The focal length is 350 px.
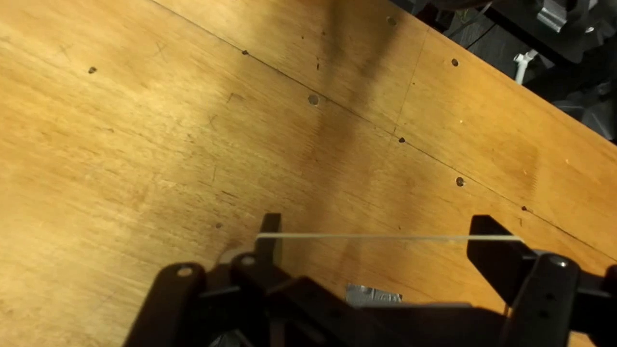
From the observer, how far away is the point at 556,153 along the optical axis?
385 mm

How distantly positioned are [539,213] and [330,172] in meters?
0.23

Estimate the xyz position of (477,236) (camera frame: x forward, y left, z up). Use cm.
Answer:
(15.2, -7.2, -2.6)

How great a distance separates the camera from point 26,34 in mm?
240

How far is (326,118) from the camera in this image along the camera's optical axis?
0.30 m

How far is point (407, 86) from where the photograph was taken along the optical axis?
0.34 metres

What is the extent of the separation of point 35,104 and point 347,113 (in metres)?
0.23

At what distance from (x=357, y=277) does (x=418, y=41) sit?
24.3 cm

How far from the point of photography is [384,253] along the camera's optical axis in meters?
0.29

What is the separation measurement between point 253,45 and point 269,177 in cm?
11.4

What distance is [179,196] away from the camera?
246 millimetres

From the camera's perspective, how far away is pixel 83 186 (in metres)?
0.23

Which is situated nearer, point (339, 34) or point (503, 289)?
point (503, 289)

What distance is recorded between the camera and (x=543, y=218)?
1.161 feet

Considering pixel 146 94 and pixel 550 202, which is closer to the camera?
pixel 146 94

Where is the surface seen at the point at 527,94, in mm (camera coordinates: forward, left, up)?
(393, -240, 91)

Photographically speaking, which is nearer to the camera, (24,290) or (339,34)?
(24,290)
